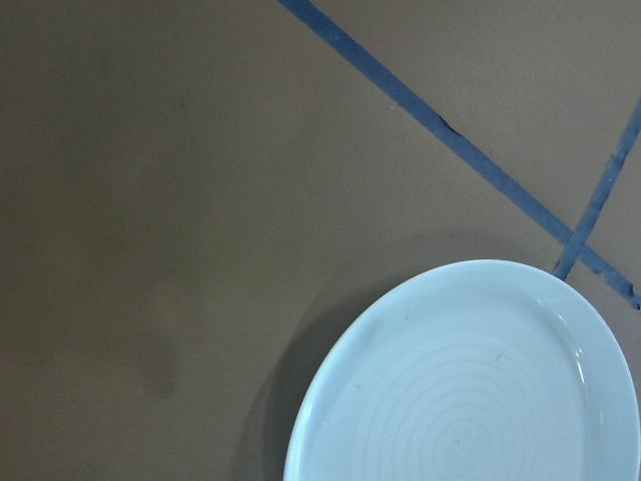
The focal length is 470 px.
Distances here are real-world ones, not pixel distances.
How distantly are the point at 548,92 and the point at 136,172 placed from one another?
209 millimetres

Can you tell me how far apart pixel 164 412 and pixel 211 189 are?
0.091 m

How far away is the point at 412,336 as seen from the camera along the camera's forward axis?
215 mm

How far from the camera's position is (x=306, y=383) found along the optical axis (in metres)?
0.203

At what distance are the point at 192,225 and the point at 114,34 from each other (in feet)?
0.259

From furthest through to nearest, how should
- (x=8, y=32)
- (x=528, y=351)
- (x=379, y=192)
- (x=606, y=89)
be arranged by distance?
(x=606, y=89)
(x=528, y=351)
(x=379, y=192)
(x=8, y=32)

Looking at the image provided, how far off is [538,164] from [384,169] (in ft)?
0.292

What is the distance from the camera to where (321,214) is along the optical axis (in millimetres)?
206

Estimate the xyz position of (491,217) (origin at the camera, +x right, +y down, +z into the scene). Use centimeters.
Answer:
(8.5, -1.3, 23.4)

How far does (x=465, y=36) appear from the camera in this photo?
22.9 centimetres

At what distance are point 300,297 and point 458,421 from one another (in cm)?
10.0

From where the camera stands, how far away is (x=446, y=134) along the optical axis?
226mm

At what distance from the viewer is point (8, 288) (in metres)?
0.168

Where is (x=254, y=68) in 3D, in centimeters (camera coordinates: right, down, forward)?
(-2.8, -7.3, 19.6)

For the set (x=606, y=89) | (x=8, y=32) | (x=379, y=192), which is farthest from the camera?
(x=606, y=89)

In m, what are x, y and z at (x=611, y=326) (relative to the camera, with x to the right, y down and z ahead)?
(0.162, 0.046, 0.259)

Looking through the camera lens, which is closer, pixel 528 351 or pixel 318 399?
pixel 318 399

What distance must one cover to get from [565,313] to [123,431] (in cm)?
20.9

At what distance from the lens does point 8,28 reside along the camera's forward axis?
16.8cm

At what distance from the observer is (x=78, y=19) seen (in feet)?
0.574

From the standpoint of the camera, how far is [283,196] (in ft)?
0.657

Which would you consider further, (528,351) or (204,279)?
(528,351)

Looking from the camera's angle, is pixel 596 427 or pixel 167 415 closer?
pixel 167 415
